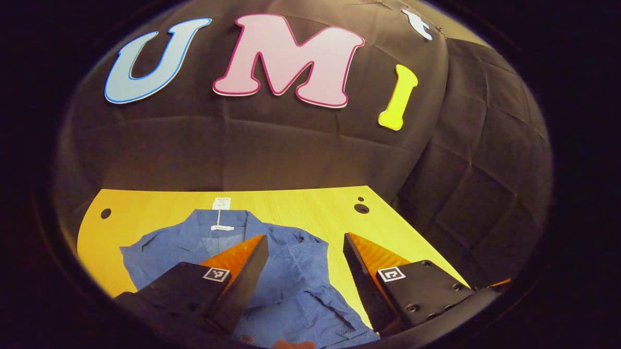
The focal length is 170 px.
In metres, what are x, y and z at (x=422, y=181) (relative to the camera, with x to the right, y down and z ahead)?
(0.546, 0.033, 0.682)

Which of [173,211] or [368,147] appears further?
[368,147]

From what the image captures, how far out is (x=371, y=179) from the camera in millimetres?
641

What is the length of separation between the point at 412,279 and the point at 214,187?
0.519m

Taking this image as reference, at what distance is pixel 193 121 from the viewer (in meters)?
0.308

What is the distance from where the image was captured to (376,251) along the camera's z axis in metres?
0.105

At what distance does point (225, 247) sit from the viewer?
0.930 ft

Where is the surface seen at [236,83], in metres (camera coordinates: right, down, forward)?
(-0.161, -0.230, 0.292)

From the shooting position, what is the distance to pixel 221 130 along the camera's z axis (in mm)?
352

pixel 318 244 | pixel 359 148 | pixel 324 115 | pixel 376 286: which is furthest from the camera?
pixel 359 148

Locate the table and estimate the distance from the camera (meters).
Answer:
[404, 233], 0.395 meters

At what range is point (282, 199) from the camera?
48.7 centimetres

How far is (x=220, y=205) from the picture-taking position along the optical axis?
41.0 centimetres

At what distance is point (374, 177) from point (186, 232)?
26.02 inches

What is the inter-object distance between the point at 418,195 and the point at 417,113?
0.454 meters

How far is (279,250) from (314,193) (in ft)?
0.914

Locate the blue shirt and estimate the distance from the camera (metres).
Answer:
(289, 280), 0.224 metres

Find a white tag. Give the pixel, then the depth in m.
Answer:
[222,202], 0.423 m

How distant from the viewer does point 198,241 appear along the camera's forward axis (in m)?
0.270

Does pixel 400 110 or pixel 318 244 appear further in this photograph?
pixel 400 110
